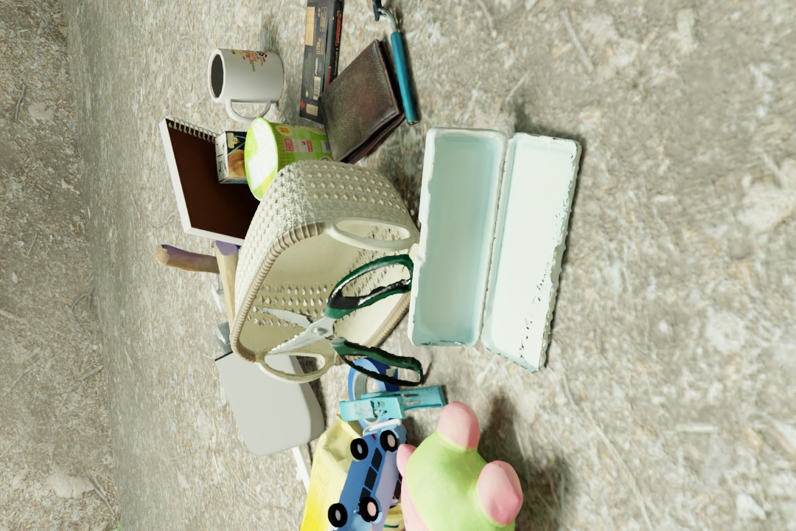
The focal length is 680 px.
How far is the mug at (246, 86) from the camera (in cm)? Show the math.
Endpoints: (208, 84), (283, 84)
Actual size: about 10.9 cm
Size in the image = 283 - 208 = 75 px
Depth = focal length * actual size / size in the image = 680 * 10.9 / 75 = 98.8 cm
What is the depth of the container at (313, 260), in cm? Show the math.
Endpoints: (313, 160), (313, 381)
Actual size: about 24.0 cm
Size in the image = 381 - 160 = 221 px
Depth = focal length * actual size / size in the image = 680 * 24.0 / 221 = 73.8 cm
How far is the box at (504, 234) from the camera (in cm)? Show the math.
Endpoints: (501, 132), (468, 345)
Actual size: about 18.3 cm
Size in the image = sqrt((501 - 468)^2 + (345 - 132)^2) = 216 px
Depth = focal length * actual size / size in the image = 680 * 18.3 / 216 = 57.6 cm
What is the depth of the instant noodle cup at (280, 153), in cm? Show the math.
Endpoints: (243, 158), (332, 158)
Actual size: about 10.9 cm
Size in the image = 332 - 243 = 89 px
Depth = focal length * actual size / size in the image = 680 * 10.9 / 89 = 83.3 cm
